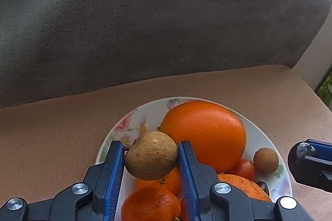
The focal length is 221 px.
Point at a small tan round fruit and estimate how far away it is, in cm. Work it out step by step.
Position in the image: (150, 155)
Opposite edges: (131, 176), (171, 138)
Apparent size = sqrt((171 - 131)**2 + (176 - 138)**2) = 55 px
Real size ~ 2.9 cm
Depth = focal length * real size / apparent size = 221 * 2.9 / 55 = 11.7 cm
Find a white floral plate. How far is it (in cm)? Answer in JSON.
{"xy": [116, 133], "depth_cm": 18.0}
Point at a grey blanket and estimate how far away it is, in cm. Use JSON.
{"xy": [119, 13], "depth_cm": 16.6}
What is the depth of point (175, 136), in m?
0.165
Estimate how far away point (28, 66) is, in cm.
15.8
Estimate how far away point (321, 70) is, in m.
0.551
